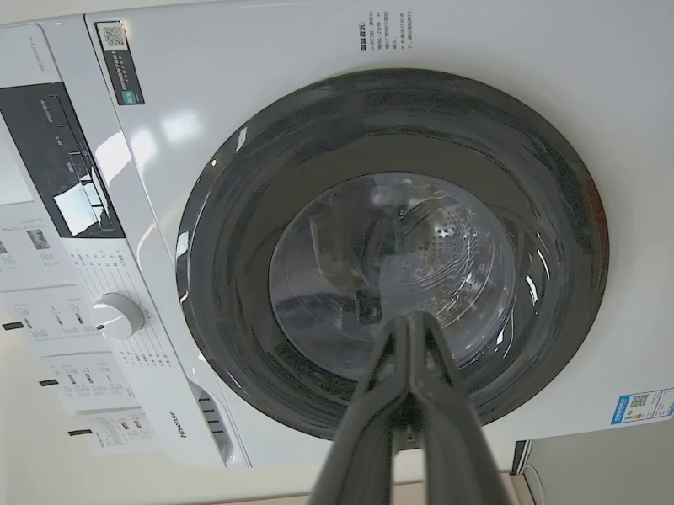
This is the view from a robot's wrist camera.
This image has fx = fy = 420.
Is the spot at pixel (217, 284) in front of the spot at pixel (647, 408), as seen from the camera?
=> Yes
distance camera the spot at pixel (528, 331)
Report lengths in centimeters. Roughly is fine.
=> 53
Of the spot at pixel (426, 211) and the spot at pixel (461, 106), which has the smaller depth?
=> spot at pixel (461, 106)
